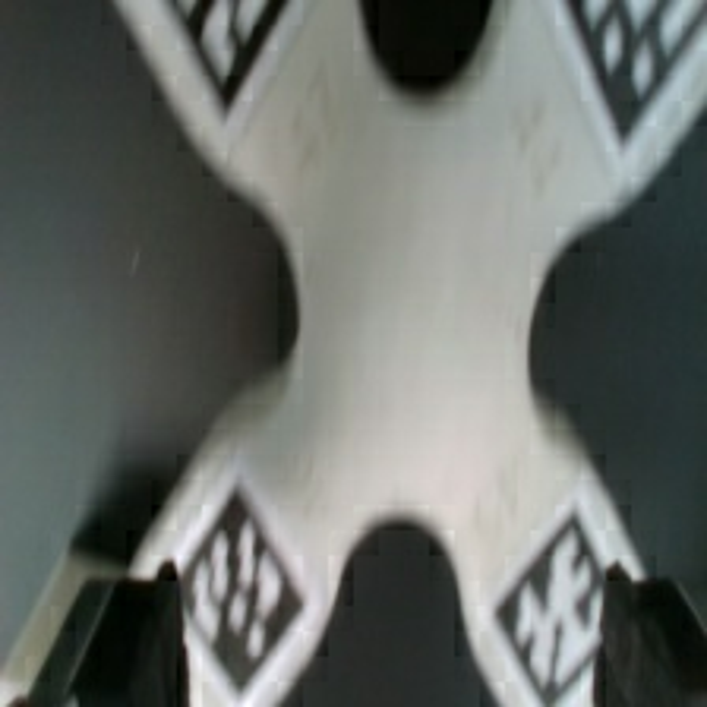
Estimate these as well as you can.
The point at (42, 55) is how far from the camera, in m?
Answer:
About 0.117 m from the camera.
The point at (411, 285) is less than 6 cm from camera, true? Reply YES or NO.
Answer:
NO.
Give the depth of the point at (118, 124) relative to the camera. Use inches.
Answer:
It's about 4.7 in away.
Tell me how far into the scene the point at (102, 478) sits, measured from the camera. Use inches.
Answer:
It's about 5.4 in away.
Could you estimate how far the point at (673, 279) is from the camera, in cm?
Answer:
The point at (673, 279) sits about 12.6 cm away.
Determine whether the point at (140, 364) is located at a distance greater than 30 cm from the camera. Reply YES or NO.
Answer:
NO.
